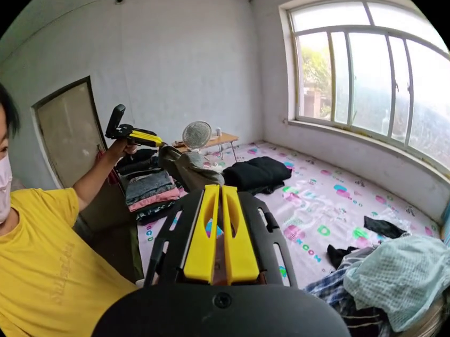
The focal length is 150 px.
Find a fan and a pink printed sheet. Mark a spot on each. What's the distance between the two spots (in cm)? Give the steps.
Fan: pixel (195, 136), depth ~ 117.3 cm
Pink printed sheet: pixel (323, 205), depth ~ 95.6 cm
Offset across the image ~ 111.7 cm
Depth offset = 117.3 - 95.6 = 21.7 cm
Straight-line distance = sqrt(offset across the image**2 + depth offset**2) = sqrt(111.7**2 + 21.7**2) = 113.8 cm
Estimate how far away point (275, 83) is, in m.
1.753
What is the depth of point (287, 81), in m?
1.571
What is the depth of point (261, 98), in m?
2.080
